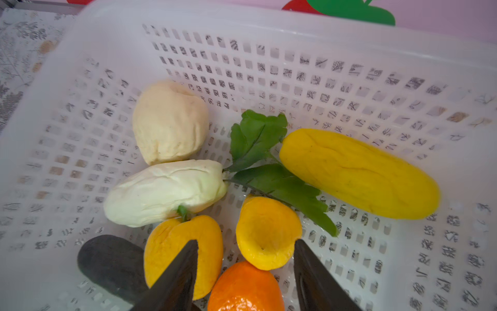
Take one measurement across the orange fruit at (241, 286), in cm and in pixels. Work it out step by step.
Real size ≈ 5.1 cm
Endpoints: (214, 286), (278, 286)
Size in the image = 278 - 214 = 64 px
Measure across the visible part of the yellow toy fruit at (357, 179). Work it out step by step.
Real size ≈ 4.5 cm
Endpoints: (347, 202), (372, 146)
Size in the image = sqrt((372 - 347)^2 + (202 - 146)^2) = 61 px
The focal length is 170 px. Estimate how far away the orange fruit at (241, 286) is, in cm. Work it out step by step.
Depth = focal length * real size / size in the image = 170 * 5.1 / 64 = 13.5 cm
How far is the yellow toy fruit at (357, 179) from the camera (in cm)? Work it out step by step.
Depth = focal length * real size / size in the image = 170 * 4.5 / 61 = 12.5 cm
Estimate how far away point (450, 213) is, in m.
0.13
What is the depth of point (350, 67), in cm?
10.9
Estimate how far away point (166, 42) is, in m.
0.16
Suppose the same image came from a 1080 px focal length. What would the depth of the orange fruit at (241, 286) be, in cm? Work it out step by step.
Depth = focal length * real size / size in the image = 1080 * 5.1 / 64 = 86.1 cm
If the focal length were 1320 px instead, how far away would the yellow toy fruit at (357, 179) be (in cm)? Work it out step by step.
Depth = focal length * real size / size in the image = 1320 * 4.5 / 61 = 97.4 cm
